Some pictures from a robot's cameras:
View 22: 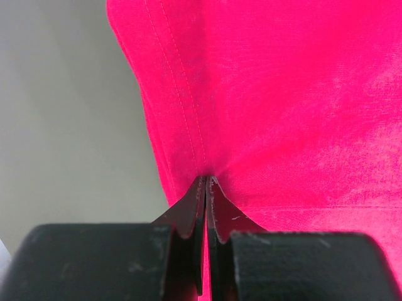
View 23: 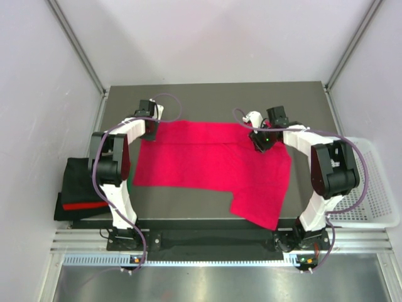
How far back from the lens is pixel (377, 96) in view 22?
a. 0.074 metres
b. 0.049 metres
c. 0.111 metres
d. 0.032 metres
c.
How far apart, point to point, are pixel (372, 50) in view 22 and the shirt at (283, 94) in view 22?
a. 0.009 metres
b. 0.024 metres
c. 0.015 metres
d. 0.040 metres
d.
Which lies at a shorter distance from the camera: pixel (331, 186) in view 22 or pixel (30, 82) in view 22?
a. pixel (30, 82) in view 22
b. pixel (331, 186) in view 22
b.
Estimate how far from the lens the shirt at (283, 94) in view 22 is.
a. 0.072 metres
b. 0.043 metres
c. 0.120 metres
c.
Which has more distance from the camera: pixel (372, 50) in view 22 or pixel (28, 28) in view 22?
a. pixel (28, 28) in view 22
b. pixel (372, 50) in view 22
a.
